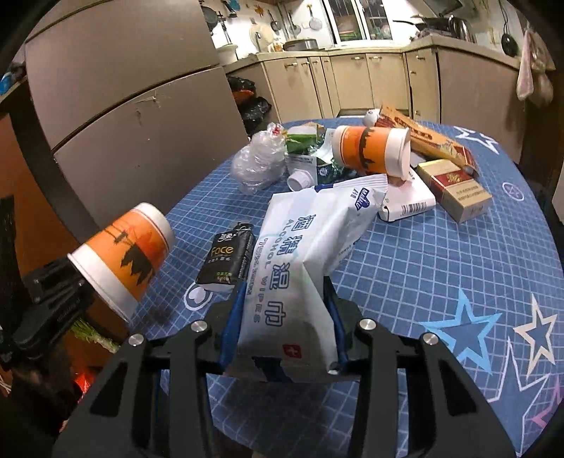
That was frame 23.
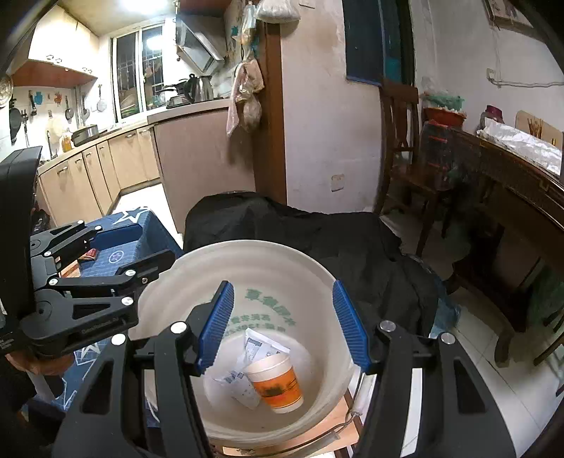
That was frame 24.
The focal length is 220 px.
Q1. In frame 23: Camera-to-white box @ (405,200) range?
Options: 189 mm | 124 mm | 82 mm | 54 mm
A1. 189 mm

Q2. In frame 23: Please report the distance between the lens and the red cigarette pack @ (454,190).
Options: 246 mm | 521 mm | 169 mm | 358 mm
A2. 169 mm

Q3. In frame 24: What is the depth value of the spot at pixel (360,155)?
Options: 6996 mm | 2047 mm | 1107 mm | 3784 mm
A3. 1107 mm

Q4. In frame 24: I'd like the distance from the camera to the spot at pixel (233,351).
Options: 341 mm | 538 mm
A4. 341 mm

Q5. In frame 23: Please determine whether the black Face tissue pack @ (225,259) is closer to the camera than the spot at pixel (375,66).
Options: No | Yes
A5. Yes

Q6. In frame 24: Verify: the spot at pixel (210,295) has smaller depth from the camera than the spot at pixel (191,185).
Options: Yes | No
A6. Yes

